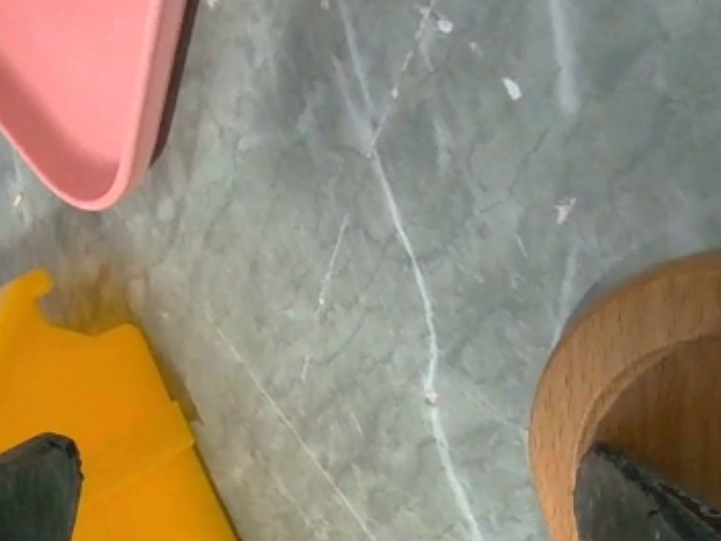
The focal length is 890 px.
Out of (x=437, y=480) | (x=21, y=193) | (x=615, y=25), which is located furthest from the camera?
(x=21, y=193)

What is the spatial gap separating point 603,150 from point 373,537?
125 mm

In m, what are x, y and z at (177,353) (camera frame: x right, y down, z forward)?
(-0.053, 0.024, 0.255)

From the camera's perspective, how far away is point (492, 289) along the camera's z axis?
16.0 cm

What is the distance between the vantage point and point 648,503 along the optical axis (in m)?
0.110

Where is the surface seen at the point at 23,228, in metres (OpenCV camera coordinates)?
(-0.113, -0.014, 0.299)

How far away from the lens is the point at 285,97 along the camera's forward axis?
0.181m

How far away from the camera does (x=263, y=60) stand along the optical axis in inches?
7.15

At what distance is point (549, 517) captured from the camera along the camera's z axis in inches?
6.45

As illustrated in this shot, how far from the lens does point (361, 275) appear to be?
0.605 ft

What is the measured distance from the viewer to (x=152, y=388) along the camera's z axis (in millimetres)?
260

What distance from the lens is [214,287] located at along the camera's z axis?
227 mm

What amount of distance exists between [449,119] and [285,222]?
0.056 m

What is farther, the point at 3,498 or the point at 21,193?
the point at 21,193

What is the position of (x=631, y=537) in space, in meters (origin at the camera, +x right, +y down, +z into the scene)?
(0.036, 0.036, 0.115)

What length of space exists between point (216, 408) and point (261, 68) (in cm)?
10.8

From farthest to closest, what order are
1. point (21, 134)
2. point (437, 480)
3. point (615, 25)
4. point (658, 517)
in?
1. point (21, 134)
2. point (437, 480)
3. point (615, 25)
4. point (658, 517)

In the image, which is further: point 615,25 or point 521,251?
point 521,251

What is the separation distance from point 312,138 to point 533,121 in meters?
0.053

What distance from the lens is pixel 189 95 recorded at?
204mm

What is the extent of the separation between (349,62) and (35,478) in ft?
0.296

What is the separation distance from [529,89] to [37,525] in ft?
0.327

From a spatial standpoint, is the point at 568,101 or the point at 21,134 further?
the point at 21,134
